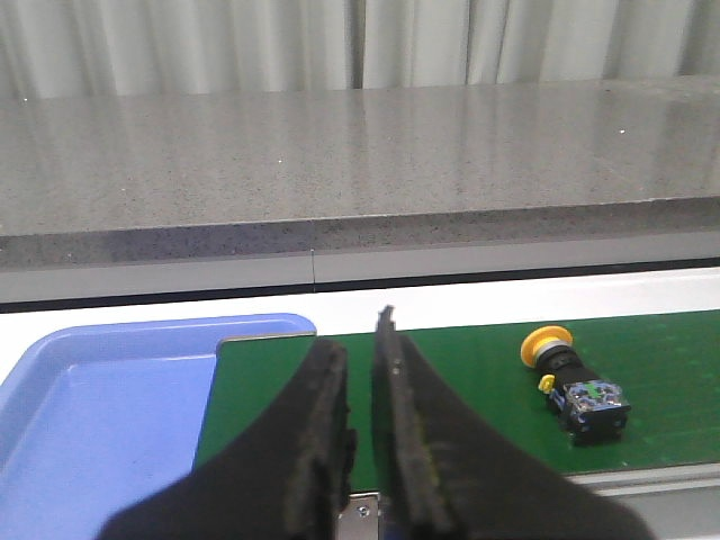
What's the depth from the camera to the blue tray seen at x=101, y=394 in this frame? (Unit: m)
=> 0.489 m
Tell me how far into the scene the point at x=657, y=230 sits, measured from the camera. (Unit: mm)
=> 633 mm
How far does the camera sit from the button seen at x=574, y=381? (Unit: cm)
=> 35.9 cm
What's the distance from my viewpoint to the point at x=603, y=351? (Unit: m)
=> 0.421 m
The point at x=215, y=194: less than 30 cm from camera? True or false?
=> false
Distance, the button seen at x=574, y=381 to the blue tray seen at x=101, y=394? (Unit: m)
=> 0.391 m
